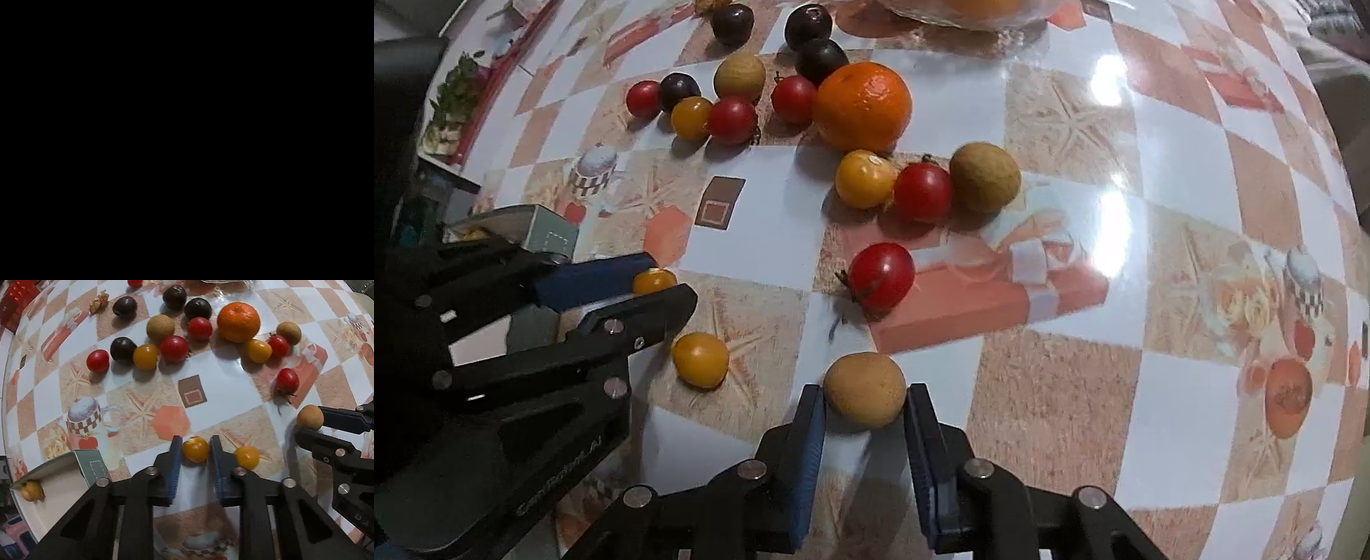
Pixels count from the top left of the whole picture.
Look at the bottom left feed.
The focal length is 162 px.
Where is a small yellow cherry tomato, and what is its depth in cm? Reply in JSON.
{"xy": [195, 449], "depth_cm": 11.3}
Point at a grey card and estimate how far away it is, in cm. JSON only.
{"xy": [64, 463], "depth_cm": 10.9}
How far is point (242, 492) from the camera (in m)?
0.066
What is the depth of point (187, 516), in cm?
11.5
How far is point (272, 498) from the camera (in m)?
0.062
